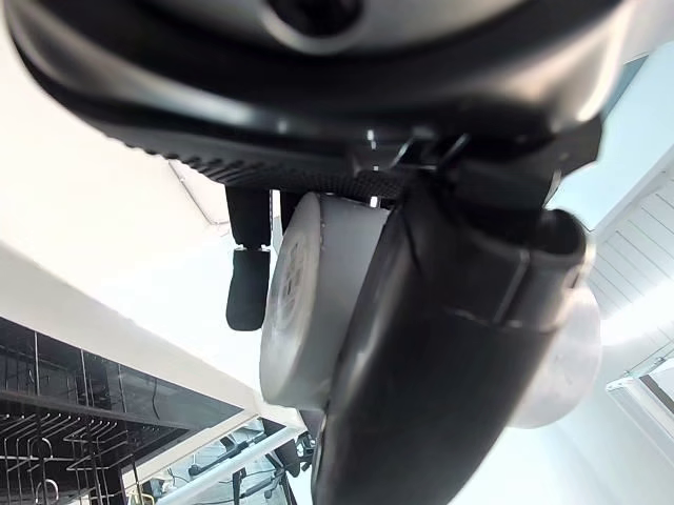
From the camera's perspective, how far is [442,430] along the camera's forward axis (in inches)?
2.58

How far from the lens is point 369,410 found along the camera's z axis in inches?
2.70

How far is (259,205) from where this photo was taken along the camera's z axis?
0.12 meters

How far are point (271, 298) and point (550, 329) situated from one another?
3.39 inches

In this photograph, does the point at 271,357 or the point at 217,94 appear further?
the point at 271,357

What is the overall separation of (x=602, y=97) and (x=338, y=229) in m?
0.06

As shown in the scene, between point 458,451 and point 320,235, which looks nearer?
point 458,451

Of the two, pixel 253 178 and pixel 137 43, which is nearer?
pixel 137 43

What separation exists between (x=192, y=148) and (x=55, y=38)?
2.4cm

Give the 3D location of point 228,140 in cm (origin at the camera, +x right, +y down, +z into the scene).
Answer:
(-2.4, -2.4, 6.2)

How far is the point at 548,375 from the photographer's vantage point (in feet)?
0.36

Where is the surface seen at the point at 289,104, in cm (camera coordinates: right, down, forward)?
(-1.1, -2.7, 5.5)

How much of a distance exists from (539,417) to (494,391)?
0.08 metres

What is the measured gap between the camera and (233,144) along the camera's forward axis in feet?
0.21

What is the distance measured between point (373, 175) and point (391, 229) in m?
0.02

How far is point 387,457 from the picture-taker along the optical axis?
0.230ft

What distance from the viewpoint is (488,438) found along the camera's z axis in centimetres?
6.6

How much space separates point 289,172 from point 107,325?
0.736 feet

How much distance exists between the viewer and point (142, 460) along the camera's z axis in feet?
2.00

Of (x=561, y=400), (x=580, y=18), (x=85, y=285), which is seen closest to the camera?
(x=580, y=18)

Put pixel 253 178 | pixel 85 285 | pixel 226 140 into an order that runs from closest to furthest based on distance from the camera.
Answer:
pixel 226 140, pixel 253 178, pixel 85 285

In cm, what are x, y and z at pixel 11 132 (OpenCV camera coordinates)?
(-32.8, -12.8, 30.3)

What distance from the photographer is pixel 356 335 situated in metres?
0.07
